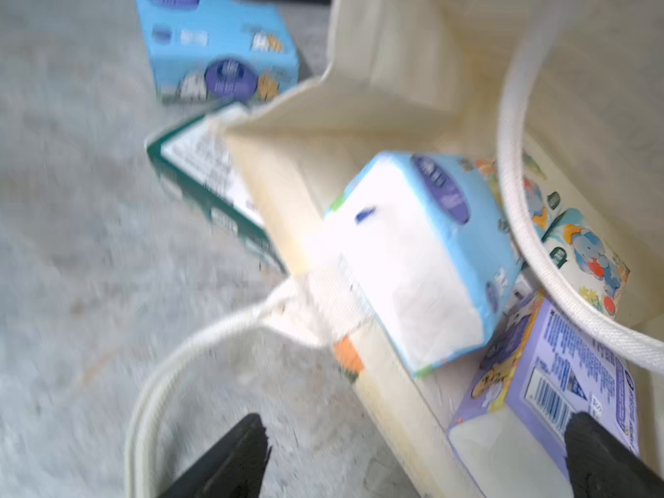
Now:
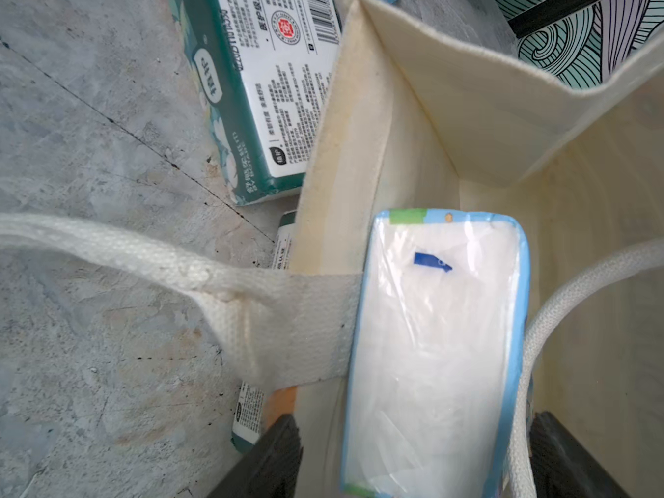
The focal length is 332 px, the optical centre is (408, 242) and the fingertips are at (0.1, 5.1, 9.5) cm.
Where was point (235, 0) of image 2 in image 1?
[205, 170]
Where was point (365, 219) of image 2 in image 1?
[316, 223]
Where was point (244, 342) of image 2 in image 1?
[296, 331]
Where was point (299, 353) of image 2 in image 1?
[333, 316]
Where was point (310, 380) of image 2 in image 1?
[353, 327]
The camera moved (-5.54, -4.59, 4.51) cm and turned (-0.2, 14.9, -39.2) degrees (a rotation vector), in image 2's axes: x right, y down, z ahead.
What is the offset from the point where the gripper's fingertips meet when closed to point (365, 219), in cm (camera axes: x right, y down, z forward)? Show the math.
In image 1: (316, 223)
Lens distortion: small
Without the rotation = (316, 223) rotated by (0.2, -14.9, 39.2) degrees = (259, 130)
Shift in x = 259 - 365 = -106 px
Pixels from centre = 259 - 408 = -149 px
Depth = (focal length * move right - pixels from centre * move ahead) / shift = (332 * (-5.54) - (-149) * 4.51) / (-106) = (-1839.28 - (-671.99)) / (-106) = -1167.29 / (-106) = 11.0 cm
Right of the camera = (x - centre x) * depth / focal length = (365 - 408) * 11.0 / 332 = -1.4 cm
Down from the camera = (y - centre y) * depth / focal length = (219 - 242) * 11.0 / 332 = -0.8 cm
Offset = (right, down, depth) - fingertips = (-1.4, -0.8, 11.0) - (0.1, 5.1, 9.5) = (-1.5, -5.9, 1.5) cm
Between the fingers? no
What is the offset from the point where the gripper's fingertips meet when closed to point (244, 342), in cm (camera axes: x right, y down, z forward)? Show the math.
In image 1: (296, 331)
Lens distortion: small
Without the rotation = (296, 331) rotated by (0.2, -14.9, 39.2) degrees = (157, 207)
Shift in y = 207 - 342 = -135 px
Pixels from centre = 207 - 242 = -35 px
Depth = (focal length * move down - pixels from centre * move ahead) / shift = (332 * (-4.59) - (-35) * 4.51) / (-135) = (-1523.88 - (-157.85)) / (-135) = -1366.03 / (-135) = 10.1 cm
Right of the camera ~ -5.0 cm
Down from the camera ~ 2.8 cm
Offset = (right, down, depth) - fingertips = (-5.0, 2.8, 10.1) - (0.1, 5.1, 9.5) = (-5.1, -2.3, 0.6) cm
Between the fingers? no
